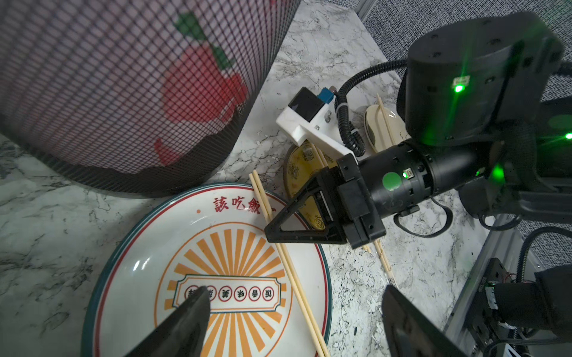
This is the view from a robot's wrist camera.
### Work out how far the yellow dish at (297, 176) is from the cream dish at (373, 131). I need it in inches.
9 in

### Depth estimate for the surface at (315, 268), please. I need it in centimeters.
22 cm

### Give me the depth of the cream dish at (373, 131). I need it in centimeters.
40 cm

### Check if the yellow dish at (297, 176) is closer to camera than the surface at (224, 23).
No

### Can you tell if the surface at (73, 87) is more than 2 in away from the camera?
Yes

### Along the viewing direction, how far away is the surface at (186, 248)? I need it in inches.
7 in

